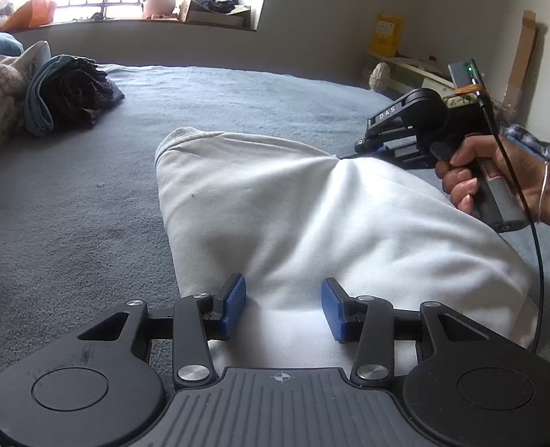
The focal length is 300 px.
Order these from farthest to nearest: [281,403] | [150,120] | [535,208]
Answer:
[150,120]
[535,208]
[281,403]

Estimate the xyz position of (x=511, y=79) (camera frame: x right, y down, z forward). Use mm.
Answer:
(1374, -833, 1206)

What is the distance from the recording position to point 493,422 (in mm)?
38

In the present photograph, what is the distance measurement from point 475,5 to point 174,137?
7.241 feet

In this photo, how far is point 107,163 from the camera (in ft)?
0.880

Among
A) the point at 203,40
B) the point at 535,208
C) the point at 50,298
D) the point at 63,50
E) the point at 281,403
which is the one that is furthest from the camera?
the point at 203,40

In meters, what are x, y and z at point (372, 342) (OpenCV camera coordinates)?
(0.027, 0.033, 0.076)

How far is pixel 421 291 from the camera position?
0.146 m

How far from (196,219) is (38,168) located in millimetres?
216

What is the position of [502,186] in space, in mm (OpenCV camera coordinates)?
(202, -32, 212)

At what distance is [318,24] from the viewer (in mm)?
1458

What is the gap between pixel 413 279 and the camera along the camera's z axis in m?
0.153

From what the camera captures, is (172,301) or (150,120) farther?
(150,120)

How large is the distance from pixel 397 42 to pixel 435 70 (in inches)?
11.38

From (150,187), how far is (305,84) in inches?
27.82

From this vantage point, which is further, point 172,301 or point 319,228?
point 319,228

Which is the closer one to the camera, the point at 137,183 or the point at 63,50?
the point at 137,183

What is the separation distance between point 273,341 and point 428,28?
230.9 centimetres

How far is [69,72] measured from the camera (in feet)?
1.055

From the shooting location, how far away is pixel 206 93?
55.6 cm

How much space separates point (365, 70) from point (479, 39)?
0.838m

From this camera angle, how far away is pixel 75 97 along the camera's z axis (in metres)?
0.325

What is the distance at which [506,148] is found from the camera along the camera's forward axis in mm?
211
